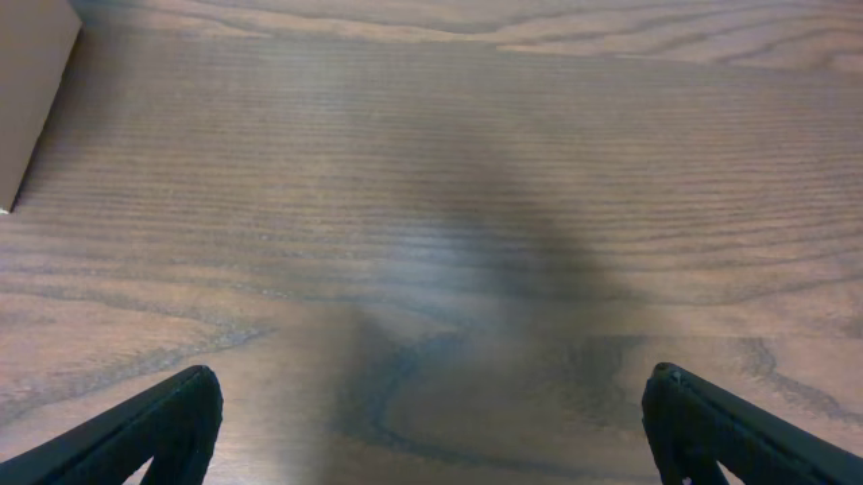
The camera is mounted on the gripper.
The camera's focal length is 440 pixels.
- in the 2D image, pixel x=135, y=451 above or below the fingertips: below
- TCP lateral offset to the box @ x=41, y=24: left 20 cm
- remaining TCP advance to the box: 17 cm
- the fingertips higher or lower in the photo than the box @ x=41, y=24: lower
